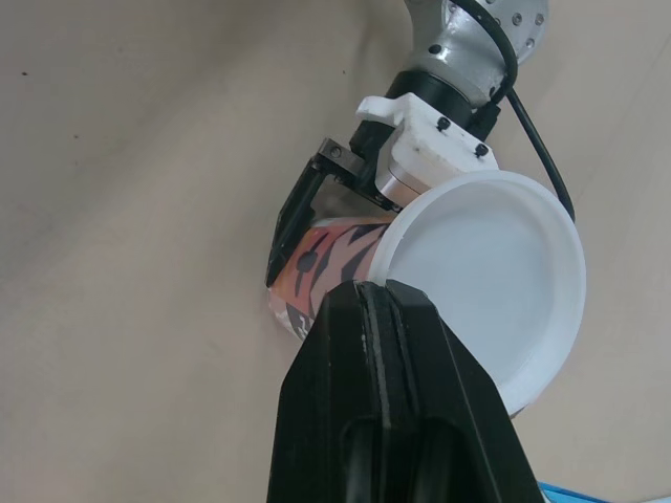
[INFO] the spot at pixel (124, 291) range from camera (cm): 20.5
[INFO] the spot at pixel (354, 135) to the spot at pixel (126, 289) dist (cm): 13.8
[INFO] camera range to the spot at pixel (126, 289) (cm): 20.5
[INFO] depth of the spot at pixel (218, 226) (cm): 22.0
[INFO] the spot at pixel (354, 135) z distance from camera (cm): 20.2
